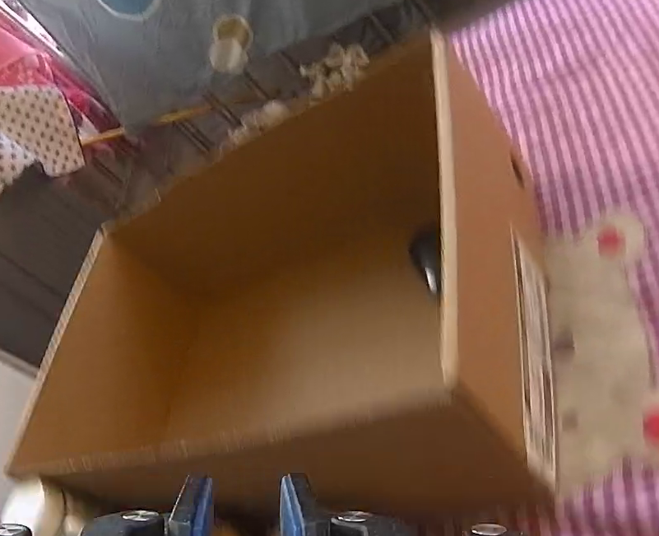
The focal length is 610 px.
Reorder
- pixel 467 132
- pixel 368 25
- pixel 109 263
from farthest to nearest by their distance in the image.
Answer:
pixel 368 25
pixel 109 263
pixel 467 132

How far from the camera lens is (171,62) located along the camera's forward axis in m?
1.657

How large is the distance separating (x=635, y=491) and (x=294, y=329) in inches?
9.71

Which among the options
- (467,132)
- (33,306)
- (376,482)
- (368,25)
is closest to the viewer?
(376,482)

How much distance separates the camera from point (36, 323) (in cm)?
119.0

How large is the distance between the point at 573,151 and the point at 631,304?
0.393ft

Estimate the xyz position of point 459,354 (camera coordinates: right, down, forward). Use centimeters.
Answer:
(3.9, 2.5, 18.1)

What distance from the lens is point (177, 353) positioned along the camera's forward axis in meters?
0.467

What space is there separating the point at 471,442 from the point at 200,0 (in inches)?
61.90

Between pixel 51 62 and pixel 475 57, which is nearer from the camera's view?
pixel 475 57

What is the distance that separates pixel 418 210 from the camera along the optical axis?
39.0 centimetres

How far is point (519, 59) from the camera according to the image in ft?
1.425

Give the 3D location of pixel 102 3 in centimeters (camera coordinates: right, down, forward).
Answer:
(-60.0, -75.3, 152.3)

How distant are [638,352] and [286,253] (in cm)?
25.6

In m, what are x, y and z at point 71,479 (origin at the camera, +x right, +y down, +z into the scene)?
(-0.131, 0.107, 0.281)

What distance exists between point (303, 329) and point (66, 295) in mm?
1040

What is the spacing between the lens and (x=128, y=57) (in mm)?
1651

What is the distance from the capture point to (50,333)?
1.215 m

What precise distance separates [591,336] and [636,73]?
189 mm

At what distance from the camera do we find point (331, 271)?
0.420m

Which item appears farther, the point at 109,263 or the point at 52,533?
the point at 109,263

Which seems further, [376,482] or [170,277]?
[170,277]

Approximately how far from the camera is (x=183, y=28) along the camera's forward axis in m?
1.578
